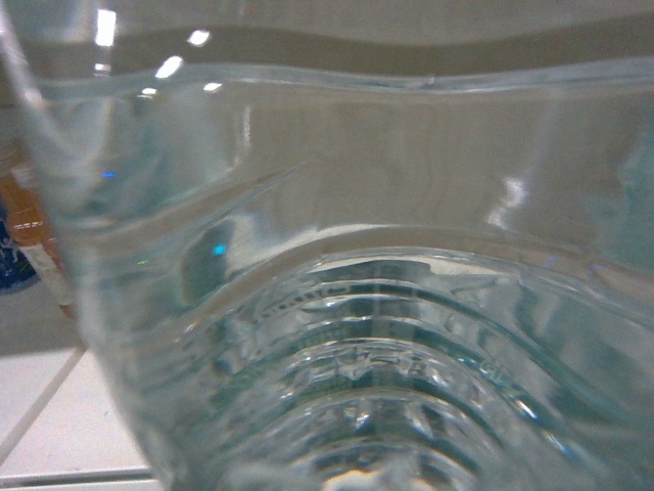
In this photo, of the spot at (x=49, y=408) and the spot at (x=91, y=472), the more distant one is the spot at (x=49, y=408).
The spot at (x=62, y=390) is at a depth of 15.5 inches.
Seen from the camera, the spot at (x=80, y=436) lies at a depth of 13.6 inches.
